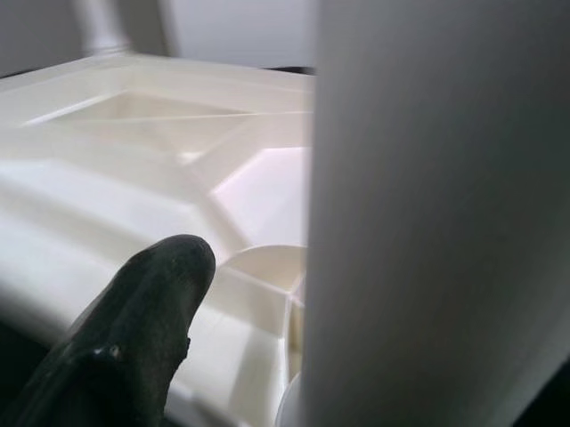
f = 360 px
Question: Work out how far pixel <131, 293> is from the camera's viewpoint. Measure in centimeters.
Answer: 7

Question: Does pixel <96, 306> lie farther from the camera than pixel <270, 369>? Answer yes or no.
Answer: No

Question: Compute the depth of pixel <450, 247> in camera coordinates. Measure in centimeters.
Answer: 6

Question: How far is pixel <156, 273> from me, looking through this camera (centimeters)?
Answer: 7

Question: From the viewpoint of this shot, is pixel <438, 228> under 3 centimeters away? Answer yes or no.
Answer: No

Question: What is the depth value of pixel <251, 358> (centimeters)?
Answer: 12

